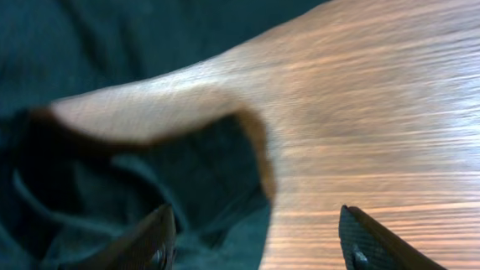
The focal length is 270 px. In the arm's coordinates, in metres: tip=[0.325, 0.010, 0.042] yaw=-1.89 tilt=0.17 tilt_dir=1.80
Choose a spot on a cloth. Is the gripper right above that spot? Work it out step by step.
Cloth: pixel (102, 27)
Going straight down, the gripper lands at: (278, 133)
Gap right in the image ~ -0.086 m
Gap up in the image ~ 0.052 m
Image right, in the arm's axes = (cos(yaw), sin(yaw)) = (cos(-1.89), sin(-1.89)) = (-0.314, -0.949)
Image up, in the arm's axes = (-sin(yaw), cos(yaw)) = (0.949, -0.314)
Move = gap right * image right + gap up * image up = -0.086 * (-0.314, -0.949) + 0.052 * (0.949, -0.314) = (0.076, 0.065) m
Target = tip + move = (0.325, 0.010) + (0.076, 0.065) = (0.401, 0.075) m
Length of the move = sqrt(0.076**2 + 0.065**2) = 0.100 m
Lined up (within 0.02 m)? 0.100 >= 0.02, so no
